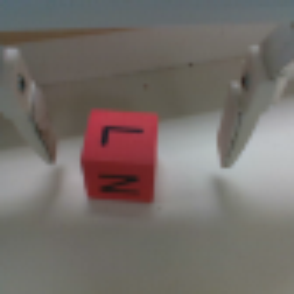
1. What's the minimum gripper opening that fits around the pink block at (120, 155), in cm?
3.4cm
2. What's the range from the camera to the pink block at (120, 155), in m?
0.169m
